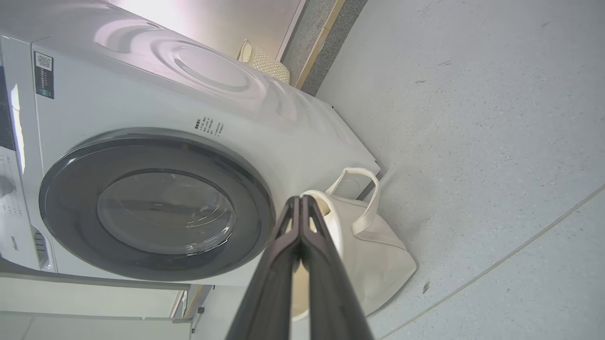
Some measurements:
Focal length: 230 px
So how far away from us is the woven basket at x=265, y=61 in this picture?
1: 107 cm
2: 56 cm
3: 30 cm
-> 1
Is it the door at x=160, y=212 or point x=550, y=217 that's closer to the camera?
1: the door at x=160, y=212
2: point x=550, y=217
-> 2
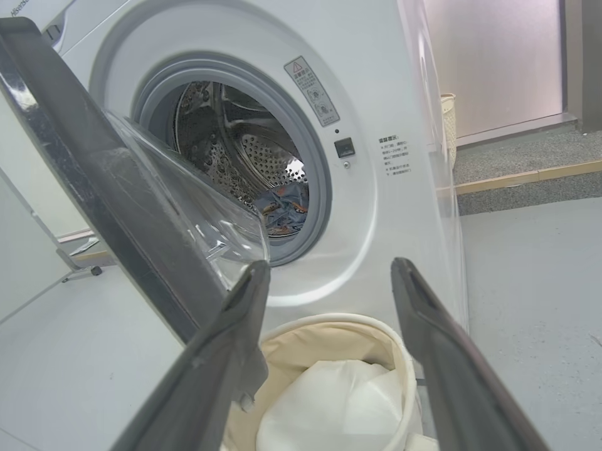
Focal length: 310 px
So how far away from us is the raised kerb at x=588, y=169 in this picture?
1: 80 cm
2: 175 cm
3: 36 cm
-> 1
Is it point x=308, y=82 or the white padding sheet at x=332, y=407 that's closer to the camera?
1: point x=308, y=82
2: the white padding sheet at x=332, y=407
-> 1
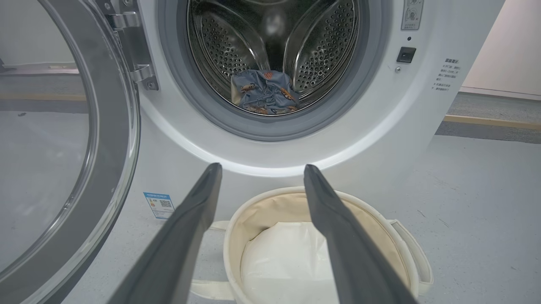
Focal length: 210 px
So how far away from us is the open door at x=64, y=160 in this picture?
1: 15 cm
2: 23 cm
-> 2
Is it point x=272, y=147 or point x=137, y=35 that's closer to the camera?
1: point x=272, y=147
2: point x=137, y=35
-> 2
